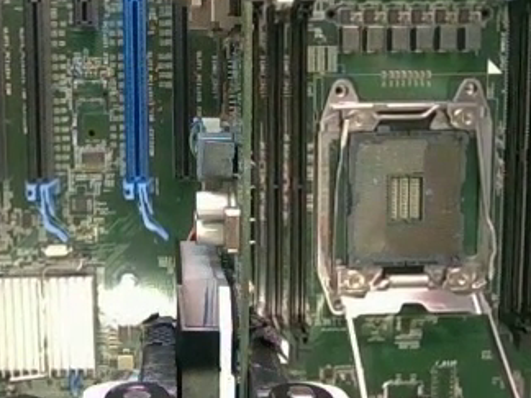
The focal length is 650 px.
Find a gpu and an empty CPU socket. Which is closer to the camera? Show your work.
Gpu: pixel (205, 318), depth: about 13.6 cm
Empty CPU socket: pixel (407, 194), depth: about 28.0 cm
Comparison: 13.6 < 28.0
Closer to the camera: gpu
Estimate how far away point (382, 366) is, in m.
0.29
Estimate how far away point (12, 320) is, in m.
0.28
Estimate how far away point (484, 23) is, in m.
0.28
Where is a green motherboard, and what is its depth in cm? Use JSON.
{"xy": [61, 233], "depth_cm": 26.7}
